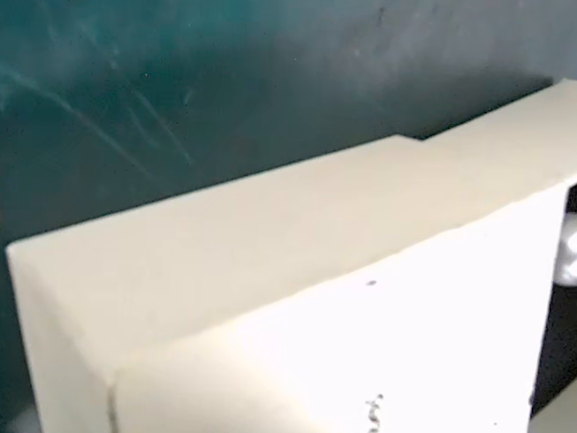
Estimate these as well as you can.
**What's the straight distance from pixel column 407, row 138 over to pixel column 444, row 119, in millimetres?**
11 millimetres

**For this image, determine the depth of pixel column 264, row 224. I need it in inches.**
3 inches

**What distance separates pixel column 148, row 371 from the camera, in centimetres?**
6 centimetres

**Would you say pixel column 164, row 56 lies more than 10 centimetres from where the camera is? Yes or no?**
no

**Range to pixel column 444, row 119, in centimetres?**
13 centimetres

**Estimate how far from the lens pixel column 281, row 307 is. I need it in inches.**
3 inches

